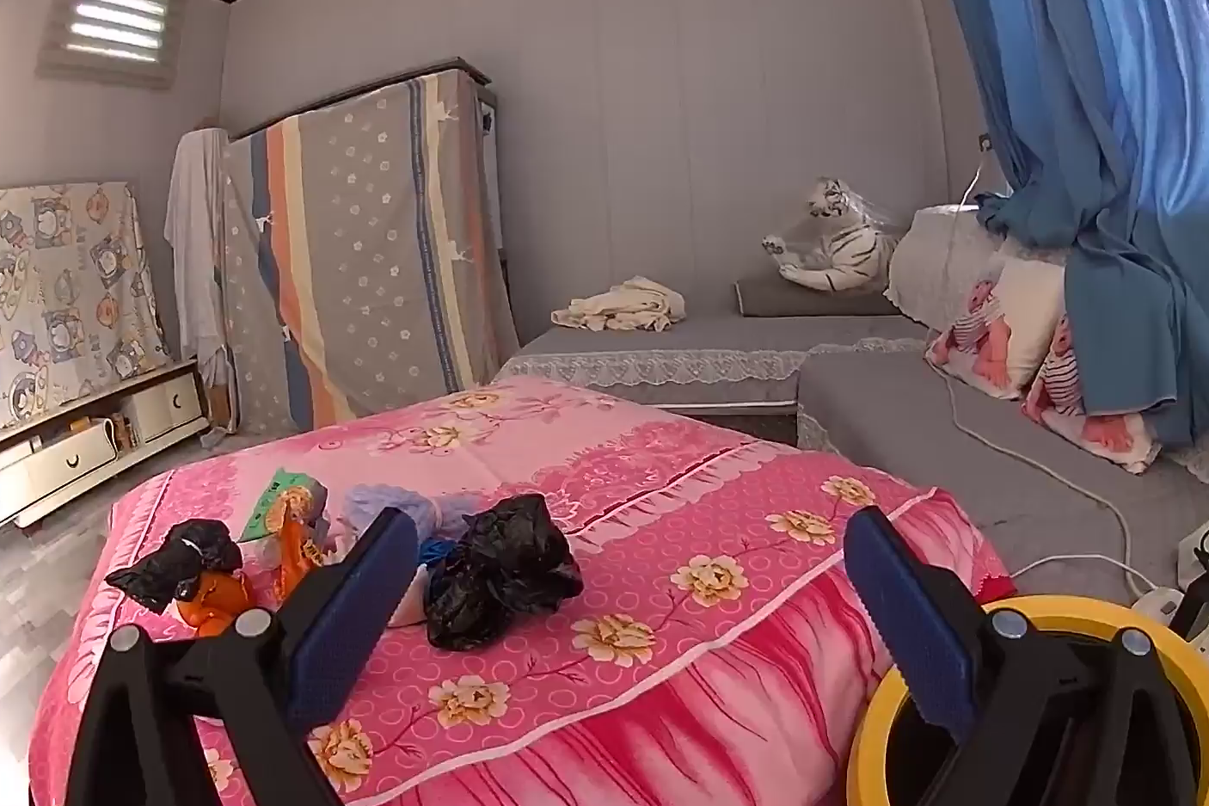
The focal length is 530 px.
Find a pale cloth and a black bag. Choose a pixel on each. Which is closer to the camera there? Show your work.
Pale cloth: at (635, 303), depth ≈ 207.0 cm
Black bag: at (512, 562), depth ≈ 25.8 cm
Compare the depths: 25.8 < 207.0
Closer to the camera: black bag
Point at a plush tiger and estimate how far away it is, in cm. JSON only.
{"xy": [837, 249], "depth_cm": 216.2}
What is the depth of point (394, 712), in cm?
20.6
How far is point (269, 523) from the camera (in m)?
0.312
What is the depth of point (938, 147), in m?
2.214
